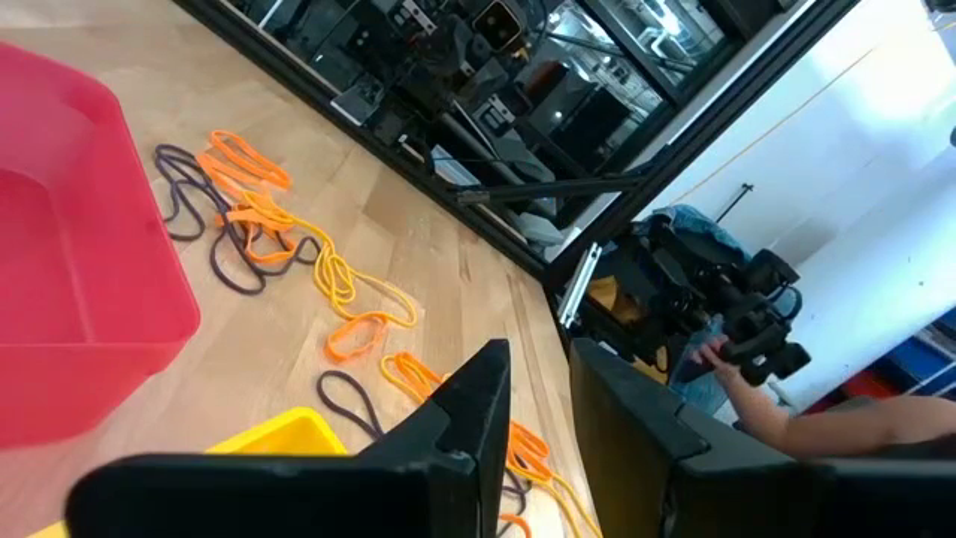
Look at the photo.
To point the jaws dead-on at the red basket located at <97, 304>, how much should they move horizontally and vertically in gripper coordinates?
Left 196 millimeters and down 37 millimeters
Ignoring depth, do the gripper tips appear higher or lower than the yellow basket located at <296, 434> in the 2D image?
Higher
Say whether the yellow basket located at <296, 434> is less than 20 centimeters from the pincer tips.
Yes
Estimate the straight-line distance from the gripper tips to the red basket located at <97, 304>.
230 millimeters
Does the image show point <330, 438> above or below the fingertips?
Below
